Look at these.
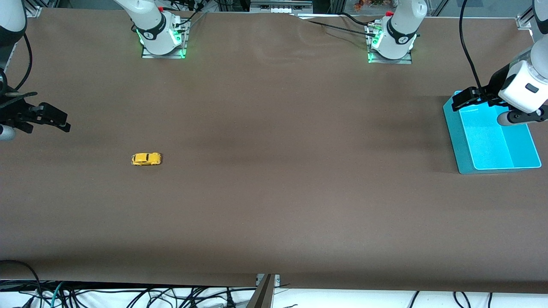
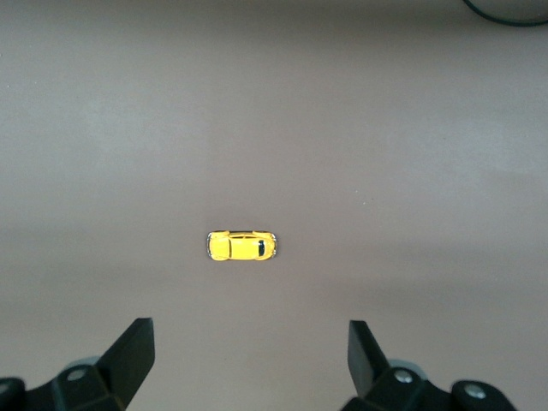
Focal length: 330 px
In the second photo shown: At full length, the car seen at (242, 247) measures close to 11.1 centimetres.
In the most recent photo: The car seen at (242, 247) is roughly 4.5 centimetres across.
